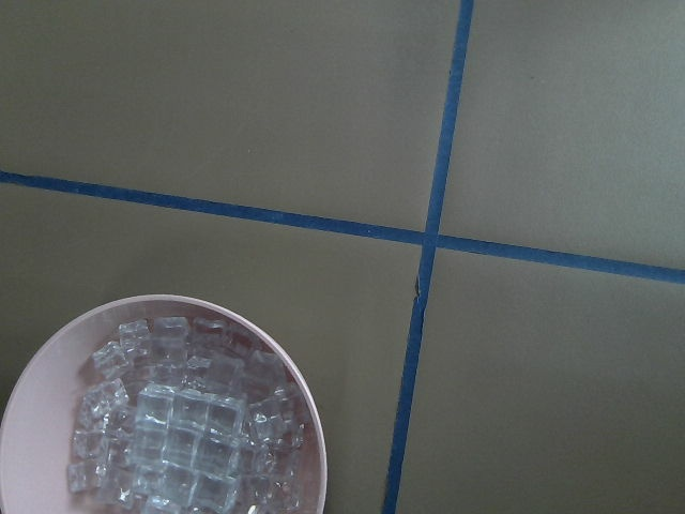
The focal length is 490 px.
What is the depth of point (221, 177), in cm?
39.7
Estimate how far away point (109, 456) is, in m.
0.340
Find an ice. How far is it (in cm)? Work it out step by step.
Pixel: (84, 473)
Edges: (68, 478), (101, 472)
Size in the image = √((101 − 68)² + (478 − 472)²) = 34 px
True size ≈ 2.4 cm
Distance from the camera = focal length × true size / size in the image = 490 × 2.4 / 34 = 34.6 cm
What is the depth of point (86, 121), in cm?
40.9
